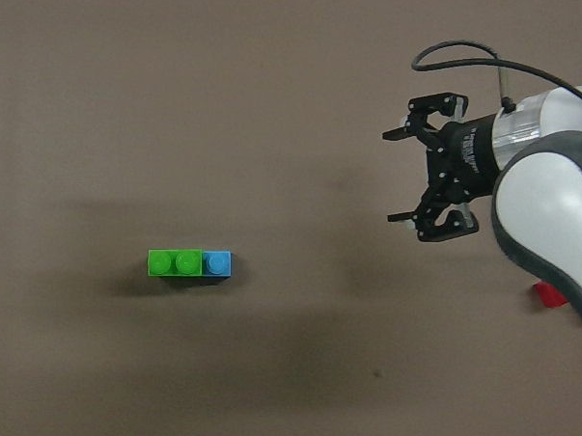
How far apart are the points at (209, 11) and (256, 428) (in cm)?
54.8
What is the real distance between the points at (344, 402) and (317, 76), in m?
0.424
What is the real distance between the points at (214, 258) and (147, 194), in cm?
13.7
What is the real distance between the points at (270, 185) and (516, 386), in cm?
40.3
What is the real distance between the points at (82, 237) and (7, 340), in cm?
15.9
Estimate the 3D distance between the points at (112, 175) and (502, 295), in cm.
52.6
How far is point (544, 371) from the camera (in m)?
0.839
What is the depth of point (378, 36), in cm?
88.5
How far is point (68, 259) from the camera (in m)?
0.851
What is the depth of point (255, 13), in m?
0.890
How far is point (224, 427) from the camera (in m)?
0.826
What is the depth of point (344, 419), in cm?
82.9
